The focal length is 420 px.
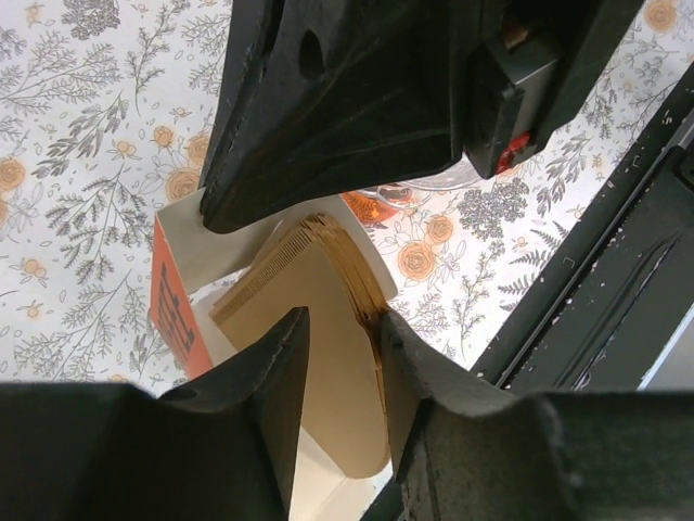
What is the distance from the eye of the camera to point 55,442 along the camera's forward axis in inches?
1.23

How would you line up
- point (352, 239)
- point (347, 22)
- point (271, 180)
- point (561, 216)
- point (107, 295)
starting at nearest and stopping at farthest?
point (347, 22), point (271, 180), point (352, 239), point (107, 295), point (561, 216)

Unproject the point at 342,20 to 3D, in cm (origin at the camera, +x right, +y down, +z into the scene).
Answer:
(-0.1, -3.7, 6.3)

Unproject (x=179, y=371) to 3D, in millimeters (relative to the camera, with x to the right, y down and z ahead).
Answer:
(-160, 101, 398)

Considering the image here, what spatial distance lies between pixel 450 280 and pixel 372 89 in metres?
0.35

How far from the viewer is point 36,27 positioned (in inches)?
15.62

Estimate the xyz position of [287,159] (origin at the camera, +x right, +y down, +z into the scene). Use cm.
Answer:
(-1.6, -2.8, 11.1)

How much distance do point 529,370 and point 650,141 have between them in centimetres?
29.7

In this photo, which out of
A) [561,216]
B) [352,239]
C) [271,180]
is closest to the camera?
[271,180]

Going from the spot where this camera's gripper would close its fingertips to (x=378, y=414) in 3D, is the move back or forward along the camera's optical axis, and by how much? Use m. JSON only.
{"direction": "forward", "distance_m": 0.022}

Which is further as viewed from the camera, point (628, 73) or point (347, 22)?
point (628, 73)

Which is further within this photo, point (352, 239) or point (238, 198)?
point (352, 239)

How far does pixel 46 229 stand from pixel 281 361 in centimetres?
40.1

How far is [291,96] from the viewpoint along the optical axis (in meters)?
0.08

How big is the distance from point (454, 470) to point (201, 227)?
0.11 meters

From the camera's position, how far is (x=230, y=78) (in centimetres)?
10.0

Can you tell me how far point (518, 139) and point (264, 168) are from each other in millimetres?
65

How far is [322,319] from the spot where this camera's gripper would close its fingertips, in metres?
0.01

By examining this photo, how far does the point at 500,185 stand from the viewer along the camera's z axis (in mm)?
448

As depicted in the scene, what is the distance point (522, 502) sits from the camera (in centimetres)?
3.3

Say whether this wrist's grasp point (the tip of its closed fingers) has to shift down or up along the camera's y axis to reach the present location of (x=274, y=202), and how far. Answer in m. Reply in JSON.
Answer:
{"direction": "up", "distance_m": 0.038}

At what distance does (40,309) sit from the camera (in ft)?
1.27

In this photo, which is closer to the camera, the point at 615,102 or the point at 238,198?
the point at 238,198

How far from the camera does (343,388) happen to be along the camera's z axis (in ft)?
0.58

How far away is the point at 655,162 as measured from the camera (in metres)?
0.48

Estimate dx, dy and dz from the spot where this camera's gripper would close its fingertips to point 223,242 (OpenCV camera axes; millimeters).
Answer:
(-42, -27, -1)

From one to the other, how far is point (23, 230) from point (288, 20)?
0.43 meters
